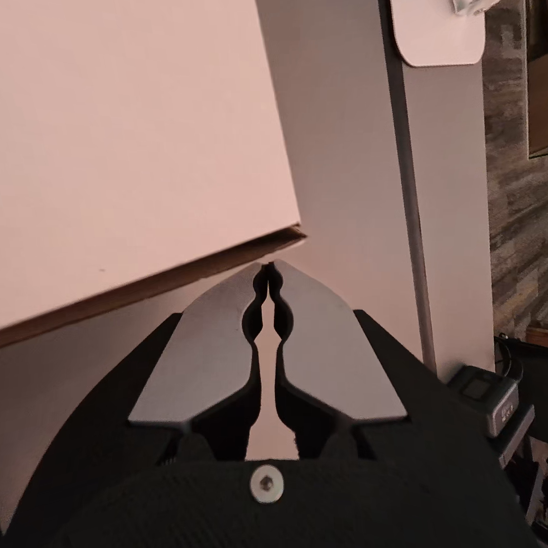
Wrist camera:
Does the camera see the point at column 209, row 91 from a shorter distance than the point at column 520, row 337? (yes/no)
=> Yes.
So how far away from us is the point at column 501, row 329 in this picture?
=> 2120 mm.
please estimate depth for the point at column 86, row 51
=> 64 mm.
Tell me the distance between the point at column 170, row 209 and the point at column 391, row 360.
=> 72 mm.
